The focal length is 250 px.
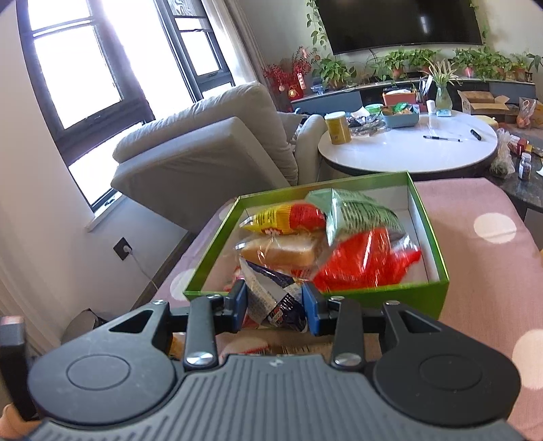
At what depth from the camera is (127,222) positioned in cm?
106.9

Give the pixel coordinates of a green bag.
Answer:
(360, 214)

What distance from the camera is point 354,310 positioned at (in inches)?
3.33

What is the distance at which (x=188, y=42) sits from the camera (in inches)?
62.71

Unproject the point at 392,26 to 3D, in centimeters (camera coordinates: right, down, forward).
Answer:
(106.6, -179.0, 154.2)

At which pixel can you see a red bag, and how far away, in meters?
(367, 261), 0.206 meters

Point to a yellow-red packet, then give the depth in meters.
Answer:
(285, 219), 0.331 meters

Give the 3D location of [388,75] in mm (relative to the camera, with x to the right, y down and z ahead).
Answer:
(1017, -1337, 1780)

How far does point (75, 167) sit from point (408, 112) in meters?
1.48

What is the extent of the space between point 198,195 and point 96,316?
0.63 m

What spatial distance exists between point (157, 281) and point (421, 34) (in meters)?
2.81

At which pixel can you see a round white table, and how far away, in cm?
(407, 149), 70.6 cm

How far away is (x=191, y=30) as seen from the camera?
155.1 centimetres

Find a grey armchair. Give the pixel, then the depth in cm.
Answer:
(204, 153), 56.1 cm

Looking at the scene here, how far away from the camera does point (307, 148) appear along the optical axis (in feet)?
2.85

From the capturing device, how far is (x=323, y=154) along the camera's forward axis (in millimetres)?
881

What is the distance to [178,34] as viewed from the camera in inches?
55.87

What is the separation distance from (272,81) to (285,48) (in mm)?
385

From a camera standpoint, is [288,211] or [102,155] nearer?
[288,211]

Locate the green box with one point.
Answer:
(400, 295)

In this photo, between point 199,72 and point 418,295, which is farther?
point 199,72

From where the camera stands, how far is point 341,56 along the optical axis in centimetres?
192.5

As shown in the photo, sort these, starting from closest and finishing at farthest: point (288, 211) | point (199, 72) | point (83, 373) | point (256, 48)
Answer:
point (83, 373), point (288, 211), point (199, 72), point (256, 48)
